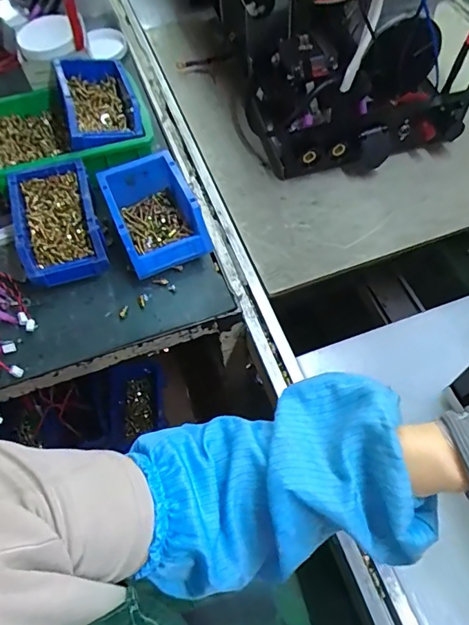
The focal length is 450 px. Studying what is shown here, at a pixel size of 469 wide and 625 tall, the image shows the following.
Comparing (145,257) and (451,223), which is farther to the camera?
(451,223)

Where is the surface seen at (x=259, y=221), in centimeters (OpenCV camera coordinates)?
(3.8, -13.9, 67.6)

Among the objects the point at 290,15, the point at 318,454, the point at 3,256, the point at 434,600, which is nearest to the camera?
the point at 318,454

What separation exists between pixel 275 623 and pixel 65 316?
1.497ft

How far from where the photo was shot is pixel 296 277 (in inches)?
24.69

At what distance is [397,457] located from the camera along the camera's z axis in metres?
0.264

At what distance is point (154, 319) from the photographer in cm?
57.7

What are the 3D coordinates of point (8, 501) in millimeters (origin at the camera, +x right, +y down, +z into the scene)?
(-108, 91, 214)

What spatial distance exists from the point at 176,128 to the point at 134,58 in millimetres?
213

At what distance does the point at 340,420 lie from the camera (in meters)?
0.309

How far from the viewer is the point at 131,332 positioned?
0.564m

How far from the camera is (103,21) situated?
3.084 ft

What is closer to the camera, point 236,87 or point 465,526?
point 465,526

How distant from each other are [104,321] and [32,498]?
36.9cm

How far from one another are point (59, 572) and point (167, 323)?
0.369m

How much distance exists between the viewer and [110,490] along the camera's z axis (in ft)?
0.898

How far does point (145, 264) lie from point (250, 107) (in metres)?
0.345

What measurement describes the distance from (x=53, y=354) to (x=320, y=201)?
0.448m

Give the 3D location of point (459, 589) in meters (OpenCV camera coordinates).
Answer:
(0.226, 0.278, 0.447)

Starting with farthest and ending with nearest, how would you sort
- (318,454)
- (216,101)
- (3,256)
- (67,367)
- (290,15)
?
(216,101), (290,15), (3,256), (67,367), (318,454)

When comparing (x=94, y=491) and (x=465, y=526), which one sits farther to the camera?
(x=465, y=526)

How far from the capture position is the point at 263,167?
74.1 centimetres

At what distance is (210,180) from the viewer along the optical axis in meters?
0.737
